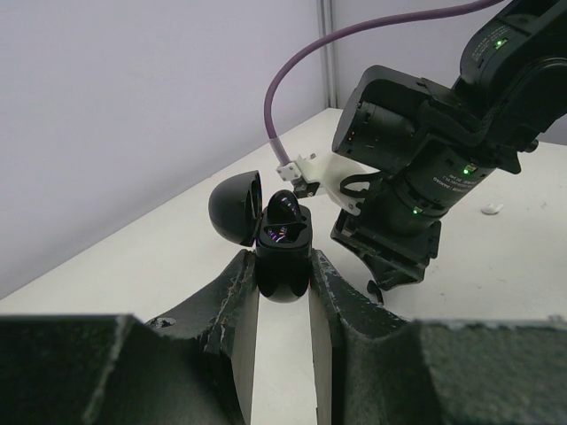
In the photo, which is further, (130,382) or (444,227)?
(444,227)

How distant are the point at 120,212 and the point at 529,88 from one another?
609mm

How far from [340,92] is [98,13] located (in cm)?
59.9

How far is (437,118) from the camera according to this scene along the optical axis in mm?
236

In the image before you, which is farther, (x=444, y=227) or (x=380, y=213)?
(x=444, y=227)

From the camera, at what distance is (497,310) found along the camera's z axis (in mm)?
368

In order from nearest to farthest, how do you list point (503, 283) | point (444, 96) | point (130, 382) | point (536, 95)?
point (130, 382)
point (536, 95)
point (444, 96)
point (503, 283)

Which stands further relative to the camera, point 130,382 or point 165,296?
point 165,296

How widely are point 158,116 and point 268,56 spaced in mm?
291

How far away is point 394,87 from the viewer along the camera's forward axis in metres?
0.237

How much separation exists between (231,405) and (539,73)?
0.769 ft

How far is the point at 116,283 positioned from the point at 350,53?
28.73 inches

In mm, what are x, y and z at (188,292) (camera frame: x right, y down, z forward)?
(-126, 101, 456)

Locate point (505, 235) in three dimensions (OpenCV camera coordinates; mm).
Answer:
(293, 25, 455)

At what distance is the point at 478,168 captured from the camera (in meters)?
0.248

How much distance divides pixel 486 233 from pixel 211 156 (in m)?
0.521

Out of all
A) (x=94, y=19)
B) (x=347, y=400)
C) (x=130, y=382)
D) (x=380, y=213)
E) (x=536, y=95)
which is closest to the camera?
(x=130, y=382)

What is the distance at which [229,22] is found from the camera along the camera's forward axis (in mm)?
657

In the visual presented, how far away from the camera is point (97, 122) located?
1.789 ft

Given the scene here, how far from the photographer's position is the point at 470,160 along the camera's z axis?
24.6 cm

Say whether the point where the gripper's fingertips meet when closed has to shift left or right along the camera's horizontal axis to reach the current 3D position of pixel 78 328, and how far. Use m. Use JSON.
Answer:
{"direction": "left", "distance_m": 0.020}

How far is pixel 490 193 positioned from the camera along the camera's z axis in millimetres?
529

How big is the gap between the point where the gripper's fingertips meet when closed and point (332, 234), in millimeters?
199

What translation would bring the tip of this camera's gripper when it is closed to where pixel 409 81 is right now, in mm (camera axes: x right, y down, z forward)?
(90, -115, 98)

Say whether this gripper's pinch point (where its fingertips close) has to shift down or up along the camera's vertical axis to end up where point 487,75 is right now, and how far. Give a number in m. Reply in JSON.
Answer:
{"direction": "up", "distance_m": 0.107}

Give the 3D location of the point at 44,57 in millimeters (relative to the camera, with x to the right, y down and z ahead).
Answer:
(-327, -216, 470)

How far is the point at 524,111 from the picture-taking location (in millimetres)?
211
